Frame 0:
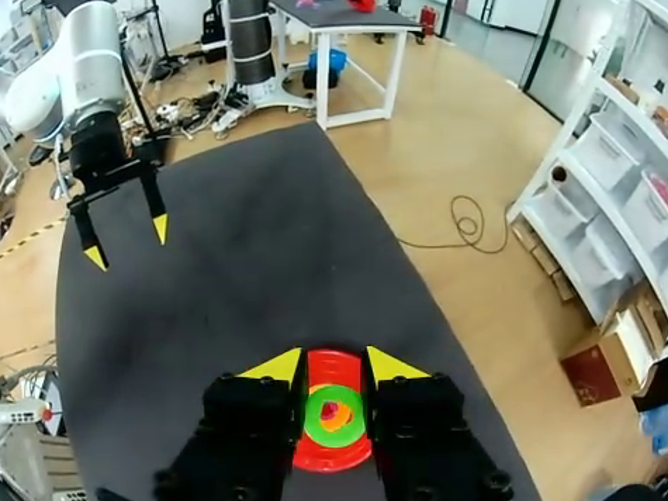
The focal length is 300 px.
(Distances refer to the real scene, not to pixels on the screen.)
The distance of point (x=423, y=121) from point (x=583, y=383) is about 1.9 m.
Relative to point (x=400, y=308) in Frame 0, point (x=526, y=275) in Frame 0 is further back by 0.9 m.
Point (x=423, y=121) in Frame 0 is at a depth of 1.9 m.
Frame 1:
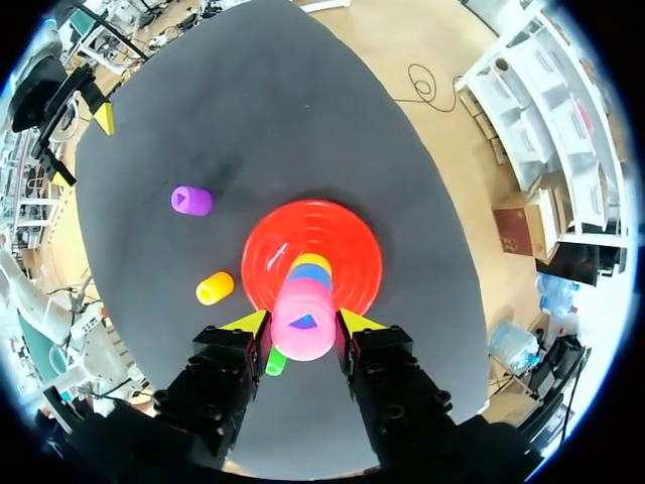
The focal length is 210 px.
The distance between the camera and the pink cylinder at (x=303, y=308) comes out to 0.1 m.
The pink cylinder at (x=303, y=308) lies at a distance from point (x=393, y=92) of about 1.3 m.
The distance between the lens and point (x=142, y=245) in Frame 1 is 0.3 m.
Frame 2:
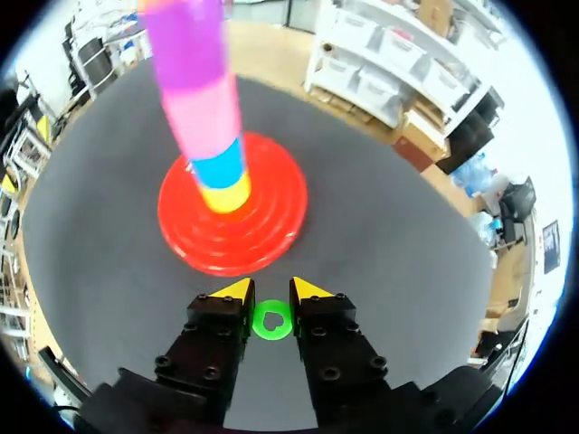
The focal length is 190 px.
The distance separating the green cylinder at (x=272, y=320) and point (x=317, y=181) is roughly 0.2 m.
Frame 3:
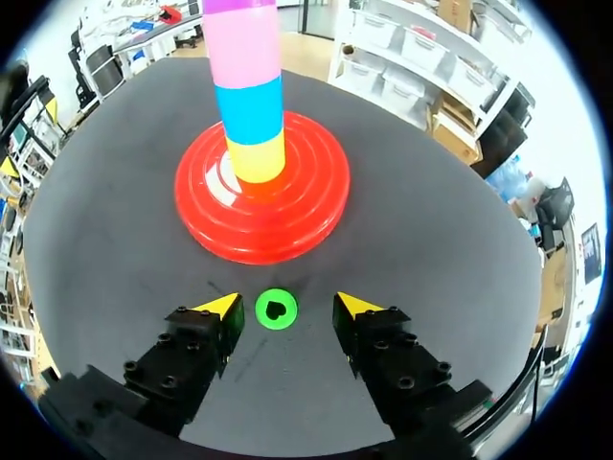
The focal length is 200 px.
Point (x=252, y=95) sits 0.1 m from the camera.
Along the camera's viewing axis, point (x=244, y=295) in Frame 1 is 0.3 m out.
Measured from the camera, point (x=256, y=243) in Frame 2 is 0.2 m away.
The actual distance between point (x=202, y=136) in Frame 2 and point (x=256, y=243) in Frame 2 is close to 0.1 m.
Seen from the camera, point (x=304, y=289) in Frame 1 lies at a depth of 0.1 m.
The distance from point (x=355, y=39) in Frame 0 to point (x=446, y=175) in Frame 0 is 2.2 m.
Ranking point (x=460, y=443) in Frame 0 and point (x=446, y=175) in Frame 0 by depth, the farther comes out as point (x=446, y=175) in Frame 0.
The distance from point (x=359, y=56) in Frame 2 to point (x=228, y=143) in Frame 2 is 1.6 m.
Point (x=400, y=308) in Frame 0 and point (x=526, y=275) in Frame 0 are 1.2 m apart.
